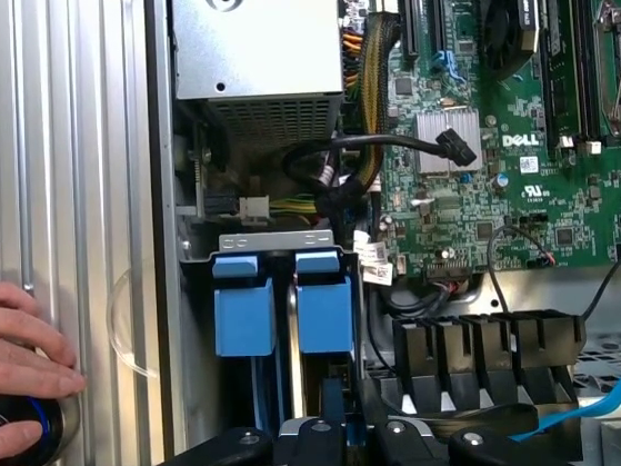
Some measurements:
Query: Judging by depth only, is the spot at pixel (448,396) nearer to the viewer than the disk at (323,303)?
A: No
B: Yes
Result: A
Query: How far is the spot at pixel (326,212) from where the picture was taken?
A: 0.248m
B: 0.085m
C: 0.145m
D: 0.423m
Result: A
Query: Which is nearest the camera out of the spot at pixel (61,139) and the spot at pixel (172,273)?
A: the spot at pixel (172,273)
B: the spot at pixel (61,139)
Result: A
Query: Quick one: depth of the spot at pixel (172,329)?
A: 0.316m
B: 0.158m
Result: B
